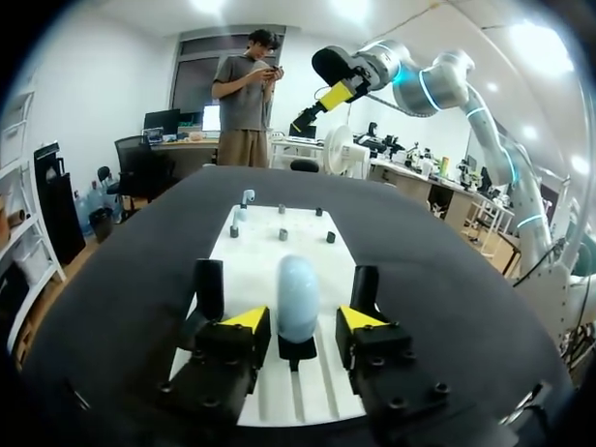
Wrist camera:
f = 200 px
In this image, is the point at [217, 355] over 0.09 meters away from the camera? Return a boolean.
False
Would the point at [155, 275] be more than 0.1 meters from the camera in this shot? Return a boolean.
True
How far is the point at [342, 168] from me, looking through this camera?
1.218 meters
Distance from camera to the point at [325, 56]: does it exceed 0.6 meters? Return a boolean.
False
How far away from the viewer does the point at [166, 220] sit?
0.267 meters
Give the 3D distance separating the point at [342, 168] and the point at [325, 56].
0.993 meters
